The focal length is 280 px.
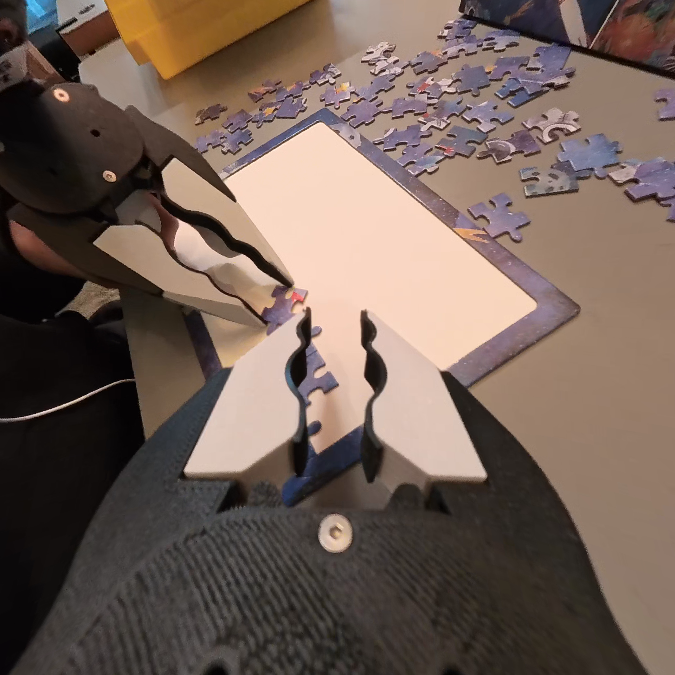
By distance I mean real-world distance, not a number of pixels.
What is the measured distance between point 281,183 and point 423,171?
0.413ft

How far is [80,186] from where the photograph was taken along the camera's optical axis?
14.5cm

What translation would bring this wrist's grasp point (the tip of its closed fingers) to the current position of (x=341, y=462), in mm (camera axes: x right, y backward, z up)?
(2, -3, -83)

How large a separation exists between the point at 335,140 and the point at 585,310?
249mm

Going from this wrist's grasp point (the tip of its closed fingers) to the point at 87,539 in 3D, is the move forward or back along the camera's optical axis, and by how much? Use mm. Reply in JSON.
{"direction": "back", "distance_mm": 100}

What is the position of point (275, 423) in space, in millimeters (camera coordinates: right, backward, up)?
(-16, -75, -23)

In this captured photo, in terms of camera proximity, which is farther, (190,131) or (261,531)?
(190,131)

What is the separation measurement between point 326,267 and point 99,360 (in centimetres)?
19.0

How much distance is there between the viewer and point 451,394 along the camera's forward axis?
8.4 centimetres

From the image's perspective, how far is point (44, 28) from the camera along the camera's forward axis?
1.633 metres

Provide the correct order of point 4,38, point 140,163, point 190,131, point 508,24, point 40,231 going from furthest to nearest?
point 190,131, point 508,24, point 140,163, point 40,231, point 4,38

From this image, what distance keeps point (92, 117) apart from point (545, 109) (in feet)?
1.021

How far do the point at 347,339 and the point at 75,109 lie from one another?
18.9 cm

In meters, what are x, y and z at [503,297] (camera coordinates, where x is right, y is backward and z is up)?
(0.101, -0.173, 0.024)

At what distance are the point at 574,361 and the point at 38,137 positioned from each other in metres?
0.294

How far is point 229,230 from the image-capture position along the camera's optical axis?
0.595 ft

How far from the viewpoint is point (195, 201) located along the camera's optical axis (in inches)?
6.84

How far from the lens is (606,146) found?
0.650 feet

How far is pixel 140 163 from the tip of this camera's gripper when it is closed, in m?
0.141

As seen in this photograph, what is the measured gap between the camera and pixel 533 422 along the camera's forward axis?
0.144 meters

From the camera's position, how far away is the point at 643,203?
0.580ft

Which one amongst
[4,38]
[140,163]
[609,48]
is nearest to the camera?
[4,38]

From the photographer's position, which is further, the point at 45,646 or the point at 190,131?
the point at 190,131

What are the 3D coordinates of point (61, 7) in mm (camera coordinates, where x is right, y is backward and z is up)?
(-581, -596, 695)

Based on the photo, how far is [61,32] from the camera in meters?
0.513

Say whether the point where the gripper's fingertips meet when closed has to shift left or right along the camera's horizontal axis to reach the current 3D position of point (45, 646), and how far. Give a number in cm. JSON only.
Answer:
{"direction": "left", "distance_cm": 4.2}

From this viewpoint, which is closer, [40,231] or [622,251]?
[40,231]
